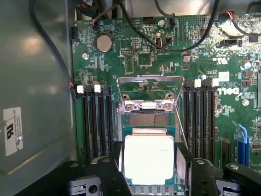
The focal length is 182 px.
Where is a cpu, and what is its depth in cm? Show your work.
Location: (149, 155)
Edge pixels: (149, 128), (149, 185)
Size in pixels = 185 - 128 = 57 px
Real size ≈ 4.4 cm
Depth = focal length · real size / size in pixels = 182 · 4.4 / 57 = 14.0 cm
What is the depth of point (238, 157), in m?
0.23
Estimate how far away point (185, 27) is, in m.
0.22
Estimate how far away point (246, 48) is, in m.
0.22
